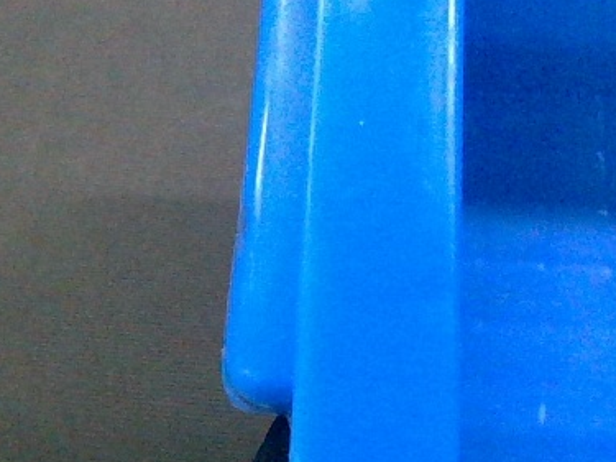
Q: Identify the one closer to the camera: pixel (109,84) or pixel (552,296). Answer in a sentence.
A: It looks like pixel (552,296) is nearer.
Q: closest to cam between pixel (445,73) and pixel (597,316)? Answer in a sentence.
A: Pixel (445,73) is closer to the camera.
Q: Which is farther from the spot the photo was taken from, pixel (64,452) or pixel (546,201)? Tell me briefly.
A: Probably pixel (64,452).
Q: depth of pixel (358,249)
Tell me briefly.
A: Depth: 66 mm.
